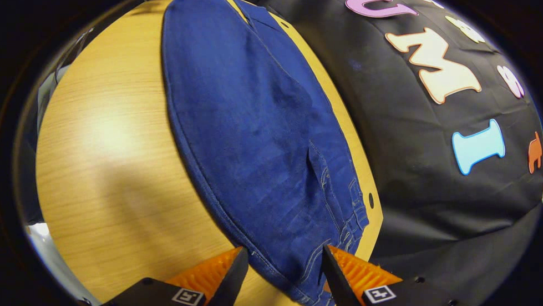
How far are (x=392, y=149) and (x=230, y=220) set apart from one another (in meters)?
0.54

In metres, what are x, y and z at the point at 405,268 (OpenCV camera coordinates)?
(0.548, 0.516, 0.410)

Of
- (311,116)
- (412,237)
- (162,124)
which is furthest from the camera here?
(412,237)

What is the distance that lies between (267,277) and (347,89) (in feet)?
2.04

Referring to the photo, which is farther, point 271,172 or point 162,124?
point 271,172

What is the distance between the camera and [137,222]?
0.08 m

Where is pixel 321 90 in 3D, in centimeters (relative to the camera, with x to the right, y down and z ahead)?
(11.6, -17.4, 39.0)

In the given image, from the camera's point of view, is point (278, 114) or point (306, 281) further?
point (278, 114)

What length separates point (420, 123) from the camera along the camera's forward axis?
386 mm

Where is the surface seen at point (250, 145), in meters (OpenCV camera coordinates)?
(-0.020, -0.008, 0.171)

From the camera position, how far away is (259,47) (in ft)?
0.83

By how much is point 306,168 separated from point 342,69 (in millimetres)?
512

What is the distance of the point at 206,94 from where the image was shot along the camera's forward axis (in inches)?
5.97

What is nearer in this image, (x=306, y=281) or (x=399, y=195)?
(x=306, y=281)

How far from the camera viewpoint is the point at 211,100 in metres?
0.15

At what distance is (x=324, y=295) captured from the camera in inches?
5.78

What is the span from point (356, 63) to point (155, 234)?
2.210 feet

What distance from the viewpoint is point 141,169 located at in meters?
0.10

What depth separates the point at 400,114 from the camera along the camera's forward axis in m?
0.43

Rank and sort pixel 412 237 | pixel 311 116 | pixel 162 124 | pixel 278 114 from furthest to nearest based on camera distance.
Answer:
1. pixel 412 237
2. pixel 311 116
3. pixel 278 114
4. pixel 162 124

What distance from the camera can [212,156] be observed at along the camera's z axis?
0.454 ft

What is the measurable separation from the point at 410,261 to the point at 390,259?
4.01 inches

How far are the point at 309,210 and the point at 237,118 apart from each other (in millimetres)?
142
